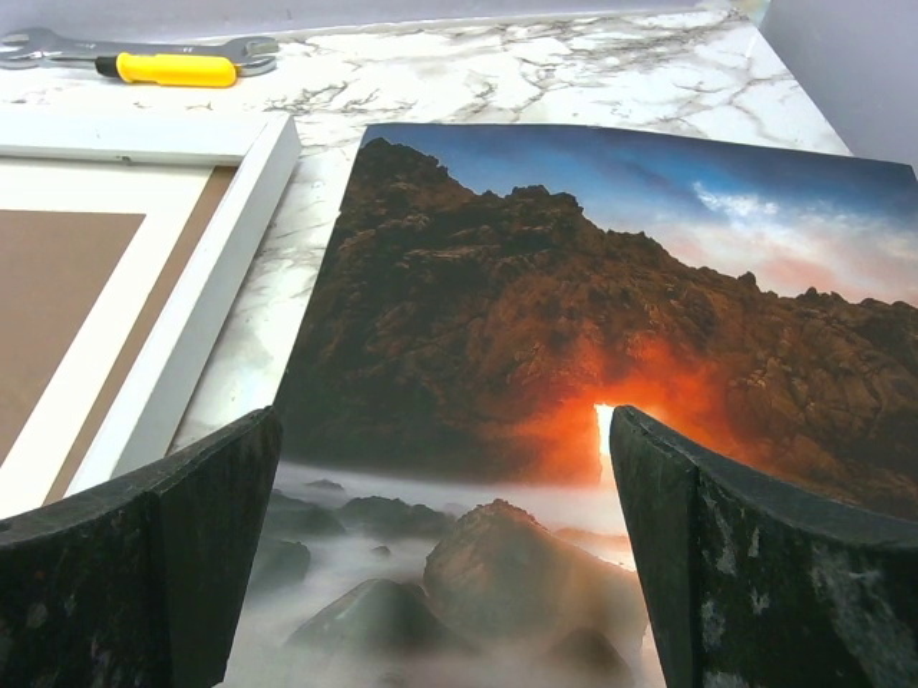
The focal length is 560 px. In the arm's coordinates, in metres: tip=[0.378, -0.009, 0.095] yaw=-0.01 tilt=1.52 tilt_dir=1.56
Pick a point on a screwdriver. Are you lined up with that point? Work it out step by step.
Screwdriver: at (167, 70)
Where the gripper would land, going straight down: (453, 521)
Offset right in the image ≈ -0.203 m
Offset up in the image ≈ 0.319 m
Image right, in the arm's axes = (cos(yaw), sin(yaw)) = (cos(-0.01), sin(-0.01)) = (1.000, -0.010)
Image up, in the arm's axes = (-sin(yaw), cos(yaw)) = (0.010, 1.000)
Move = offset right × image right + offset up × image up = -0.203 × (1.000, -0.010) + 0.319 × (0.010, 1.000) = (-0.200, 0.321) m
New position = tip + move = (0.378, -0.009) + (-0.200, 0.321) = (0.178, 0.312) m
Distance to move = √((-0.200)² + 0.321²) = 0.378 m
Lined up (within 0.02 m)? 0.378 ≥ 0.02, so no
